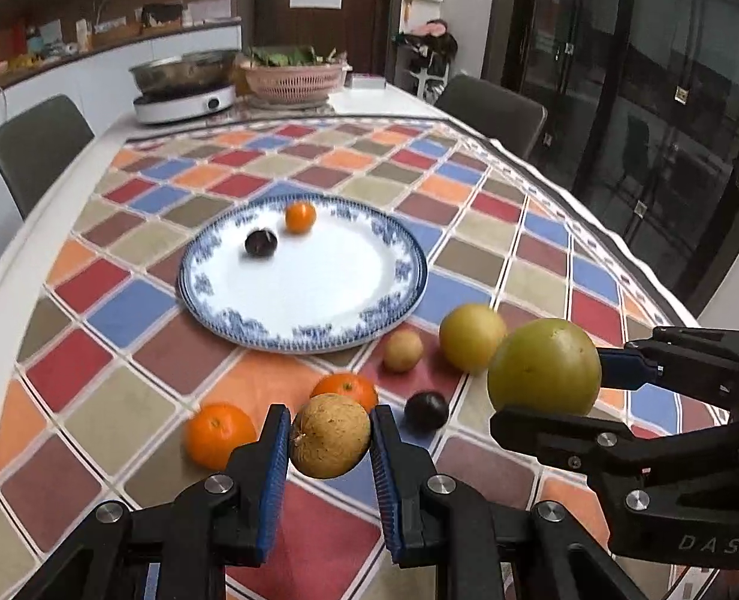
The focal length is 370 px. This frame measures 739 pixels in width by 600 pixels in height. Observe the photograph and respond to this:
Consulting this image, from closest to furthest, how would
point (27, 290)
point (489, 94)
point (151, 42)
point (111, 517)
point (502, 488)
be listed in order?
point (111, 517) < point (502, 488) < point (27, 290) < point (489, 94) < point (151, 42)

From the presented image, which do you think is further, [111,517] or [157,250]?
[157,250]

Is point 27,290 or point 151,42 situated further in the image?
point 151,42

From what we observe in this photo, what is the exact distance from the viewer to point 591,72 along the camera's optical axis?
1160mm

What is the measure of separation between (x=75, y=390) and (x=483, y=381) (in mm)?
304

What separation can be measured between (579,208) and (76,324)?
27.04 inches

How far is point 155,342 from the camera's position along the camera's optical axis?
245mm

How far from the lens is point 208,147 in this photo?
0.543 metres

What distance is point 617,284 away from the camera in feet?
1.267

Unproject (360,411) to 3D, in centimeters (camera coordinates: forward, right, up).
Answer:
(11.1, -0.2, -3.5)

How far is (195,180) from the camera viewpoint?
446mm

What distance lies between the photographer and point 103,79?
4.094 feet

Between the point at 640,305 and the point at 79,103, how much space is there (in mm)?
2200

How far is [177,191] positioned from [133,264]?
0.521 ft

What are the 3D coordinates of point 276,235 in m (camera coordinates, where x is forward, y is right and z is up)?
(0.354, -0.091, 0.065)

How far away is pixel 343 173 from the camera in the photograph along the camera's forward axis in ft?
1.599

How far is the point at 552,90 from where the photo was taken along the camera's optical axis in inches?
56.40

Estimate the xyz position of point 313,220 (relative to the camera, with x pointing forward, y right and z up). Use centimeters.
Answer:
(35.5, -5.4, 7.9)

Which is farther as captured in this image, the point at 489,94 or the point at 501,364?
the point at 489,94

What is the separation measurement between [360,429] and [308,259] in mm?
243

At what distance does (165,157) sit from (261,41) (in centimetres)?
191.4

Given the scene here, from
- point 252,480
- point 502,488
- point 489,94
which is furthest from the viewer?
point 489,94

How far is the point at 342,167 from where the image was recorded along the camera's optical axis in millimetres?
501
